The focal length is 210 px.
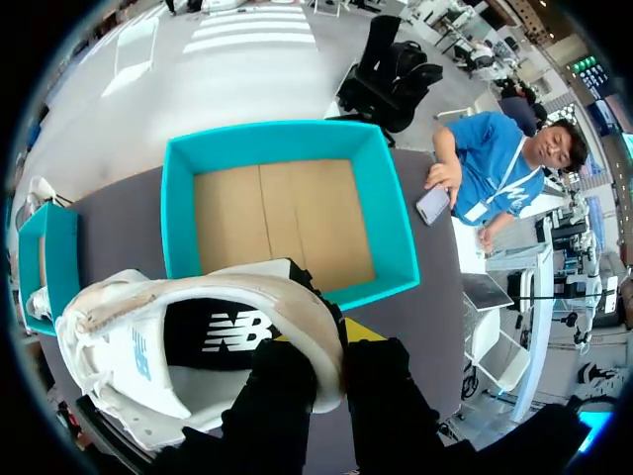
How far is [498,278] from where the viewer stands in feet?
6.072

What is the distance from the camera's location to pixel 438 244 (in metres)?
0.531

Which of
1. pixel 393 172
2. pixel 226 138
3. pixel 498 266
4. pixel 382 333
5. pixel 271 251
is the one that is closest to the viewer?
pixel 226 138

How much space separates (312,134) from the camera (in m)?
0.331

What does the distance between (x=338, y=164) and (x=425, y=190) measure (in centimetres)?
27.1

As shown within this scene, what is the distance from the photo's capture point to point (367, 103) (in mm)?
964

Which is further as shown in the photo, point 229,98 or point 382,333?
point 229,98

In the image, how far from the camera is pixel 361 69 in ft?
2.641

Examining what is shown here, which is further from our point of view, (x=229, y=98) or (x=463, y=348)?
(x=229, y=98)

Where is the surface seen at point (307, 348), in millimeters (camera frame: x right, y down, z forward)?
(-10, 43, 76)

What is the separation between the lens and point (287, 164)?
1.365ft

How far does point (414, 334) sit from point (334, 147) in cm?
48.9

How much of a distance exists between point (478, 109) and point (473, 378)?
2.840 m

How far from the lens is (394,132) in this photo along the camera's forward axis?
43.10 inches

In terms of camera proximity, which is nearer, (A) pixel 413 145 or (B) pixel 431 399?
(B) pixel 431 399

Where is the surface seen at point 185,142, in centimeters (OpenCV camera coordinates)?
(-22.7, -15.8, 23.8)

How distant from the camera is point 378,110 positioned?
3.198 feet

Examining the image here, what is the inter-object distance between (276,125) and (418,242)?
1.408 ft

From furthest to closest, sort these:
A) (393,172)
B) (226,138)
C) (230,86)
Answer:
(230,86), (393,172), (226,138)

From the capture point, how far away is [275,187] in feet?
1.323

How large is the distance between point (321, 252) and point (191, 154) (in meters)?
0.315

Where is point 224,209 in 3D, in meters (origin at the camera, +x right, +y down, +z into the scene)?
(-0.209, -0.066, 0.365)

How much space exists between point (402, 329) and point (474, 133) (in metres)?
0.717
